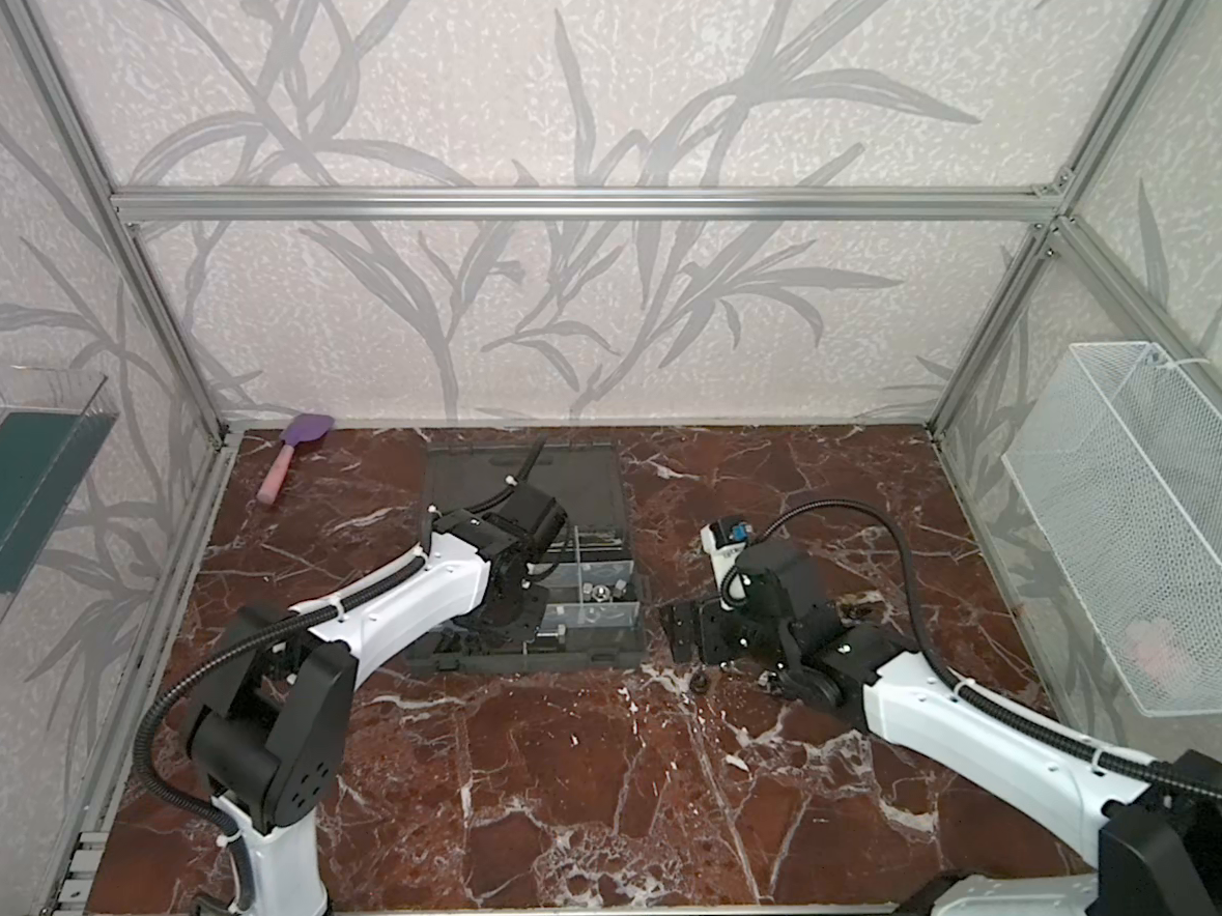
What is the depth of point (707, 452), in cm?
121.5
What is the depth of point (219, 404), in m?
1.24
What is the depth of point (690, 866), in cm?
81.7
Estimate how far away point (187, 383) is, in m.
1.15
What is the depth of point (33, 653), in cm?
85.7
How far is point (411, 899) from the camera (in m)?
0.80
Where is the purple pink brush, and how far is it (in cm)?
(308, 425), 125.5 cm
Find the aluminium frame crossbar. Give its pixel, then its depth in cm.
(978, 205), 96.5 cm
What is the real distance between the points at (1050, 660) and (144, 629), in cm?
123.7
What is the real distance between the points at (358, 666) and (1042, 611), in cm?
98.1
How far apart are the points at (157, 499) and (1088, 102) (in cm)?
131.3
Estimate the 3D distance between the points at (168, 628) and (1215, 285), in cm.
128.2
